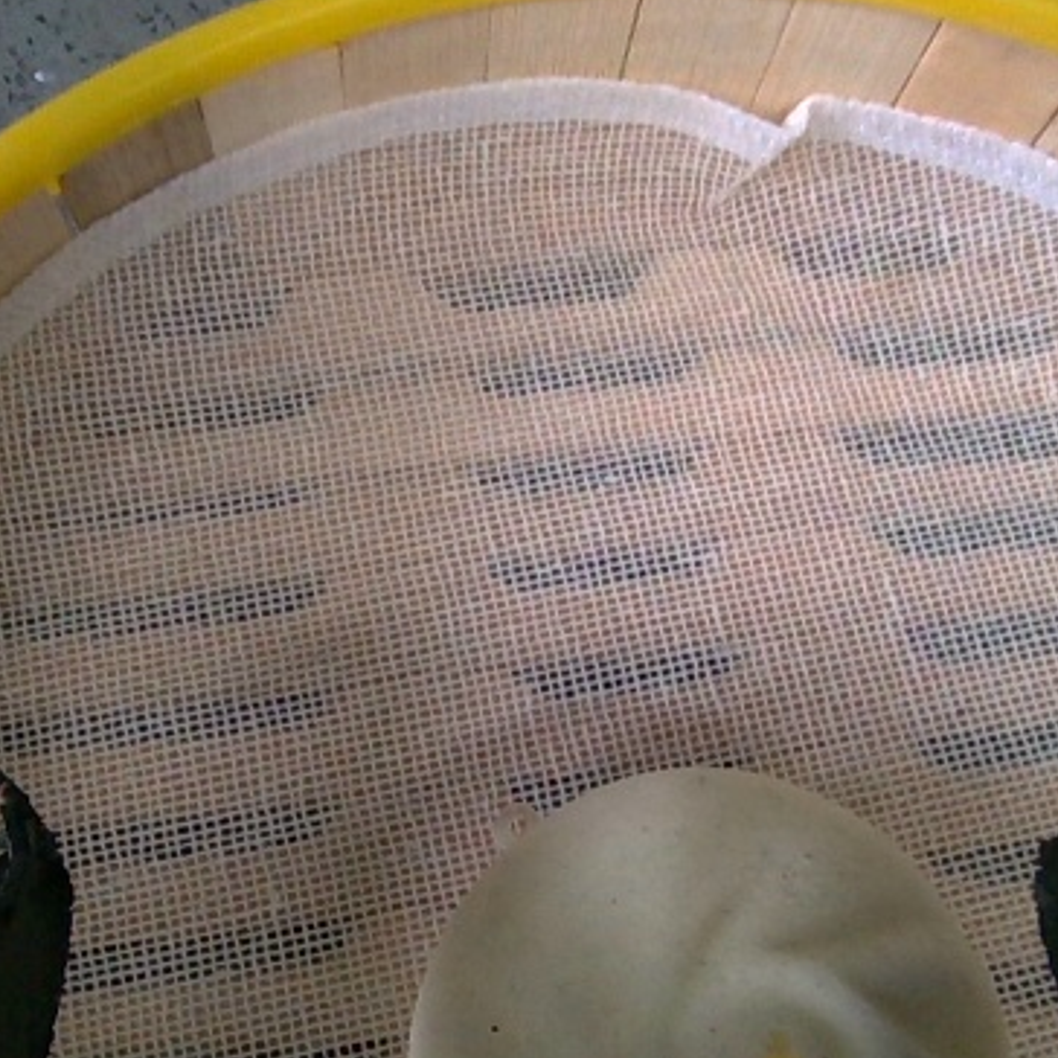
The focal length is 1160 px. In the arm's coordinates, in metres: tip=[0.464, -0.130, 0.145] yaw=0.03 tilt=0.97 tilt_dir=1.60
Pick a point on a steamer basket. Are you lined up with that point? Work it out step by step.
Steamer basket: pixel (754, 18)
Going straight down, the gripper lands at: (541, 878)
Gap right in the picture ~ 0.025 m
Gap up in the picture ~ 0.096 m
Picture right, in the arm's axes = (cos(yaw), sin(yaw)) = (cos(0.03), sin(0.03)) = (1.000, 0.030)
Picture up, in the arm's axes = (-sin(yaw), cos(yaw)) = (-0.030, 1.000)
Move = gap right * picture right + gap up * picture up = 0.025 * (1.000, 0.030) + 0.096 * (-0.030, 1.000) = (0.022, 0.097) m
New position = tip + move = (0.464, -0.130) + (0.022, 0.097) = (0.486, -0.033) m
Distance to move = sqrt(0.022**2 + 0.097**2) = 0.099 m
Lined up (within 0.02 m)? 0.099 >= 0.02, so no
